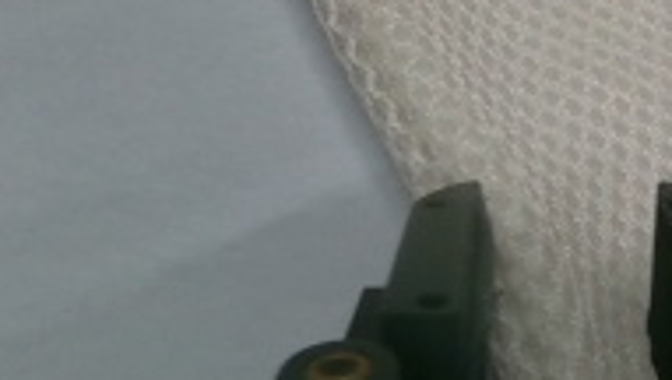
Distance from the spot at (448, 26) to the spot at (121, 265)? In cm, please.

around 6.4 centimeters

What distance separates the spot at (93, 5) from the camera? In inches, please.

around 5.1 inches

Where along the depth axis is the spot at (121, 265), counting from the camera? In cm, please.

around 11.5 centimeters

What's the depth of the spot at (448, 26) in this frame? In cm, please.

around 13.1 centimeters

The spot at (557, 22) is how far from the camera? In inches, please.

around 5.3 inches

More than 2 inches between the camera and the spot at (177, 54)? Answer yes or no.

yes

